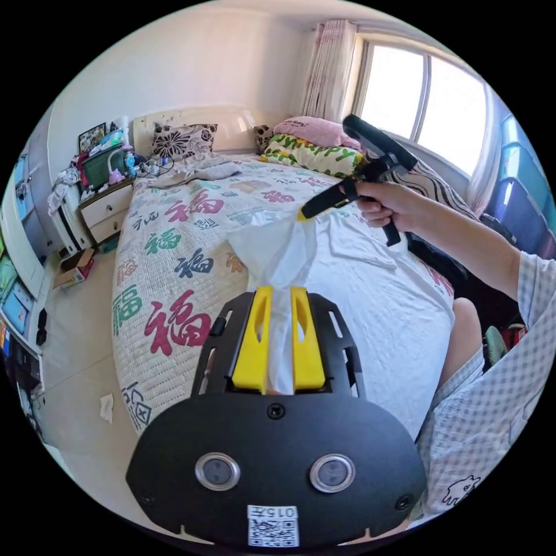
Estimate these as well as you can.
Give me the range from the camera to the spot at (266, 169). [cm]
91.0 centimeters from the camera.
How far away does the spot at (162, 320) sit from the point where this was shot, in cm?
Around 22.2 centimeters.
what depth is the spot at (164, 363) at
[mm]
It's roughly 179 millimeters from the lens.
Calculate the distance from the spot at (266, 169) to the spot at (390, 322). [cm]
Looks like 108.2 centimeters.
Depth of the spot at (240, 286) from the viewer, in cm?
Somewhere near 28.5 centimeters.
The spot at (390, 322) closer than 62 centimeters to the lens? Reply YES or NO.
YES
